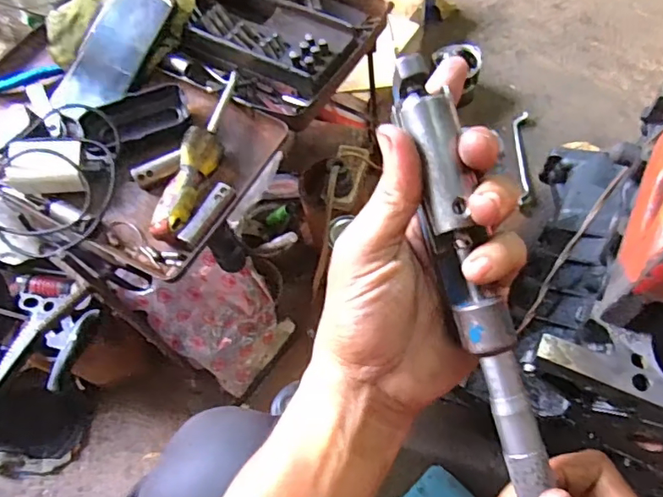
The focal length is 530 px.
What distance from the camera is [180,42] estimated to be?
0.615 m

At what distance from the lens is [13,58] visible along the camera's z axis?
2.150ft

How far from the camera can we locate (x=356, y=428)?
9.49 inches

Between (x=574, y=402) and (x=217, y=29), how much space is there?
55.2 centimetres

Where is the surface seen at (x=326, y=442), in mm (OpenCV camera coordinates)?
(-2, 91, 242)

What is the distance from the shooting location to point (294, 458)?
24.4cm

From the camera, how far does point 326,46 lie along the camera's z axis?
1.891 ft

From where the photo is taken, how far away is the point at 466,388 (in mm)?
617

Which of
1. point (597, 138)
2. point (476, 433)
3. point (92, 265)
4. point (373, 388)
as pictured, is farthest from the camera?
point (597, 138)

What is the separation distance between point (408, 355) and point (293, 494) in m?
0.084

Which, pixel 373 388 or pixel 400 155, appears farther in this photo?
pixel 373 388

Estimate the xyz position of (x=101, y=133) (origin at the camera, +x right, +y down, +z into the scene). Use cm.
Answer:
(-23.4, -11.6, 57.1)

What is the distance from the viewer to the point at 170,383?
0.793 meters

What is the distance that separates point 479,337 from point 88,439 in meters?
0.740

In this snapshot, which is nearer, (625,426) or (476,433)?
(625,426)

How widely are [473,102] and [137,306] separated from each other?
0.727 meters

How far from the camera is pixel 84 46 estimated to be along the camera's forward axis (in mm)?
620

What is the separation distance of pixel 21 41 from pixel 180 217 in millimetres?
344

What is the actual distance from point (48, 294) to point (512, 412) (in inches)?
25.80

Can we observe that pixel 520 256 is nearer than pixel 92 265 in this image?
Yes

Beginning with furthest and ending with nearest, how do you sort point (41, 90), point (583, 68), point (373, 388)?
1. point (583, 68)
2. point (41, 90)
3. point (373, 388)

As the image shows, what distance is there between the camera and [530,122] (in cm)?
101.0

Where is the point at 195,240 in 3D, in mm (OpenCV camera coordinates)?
(-124, -6, 499)
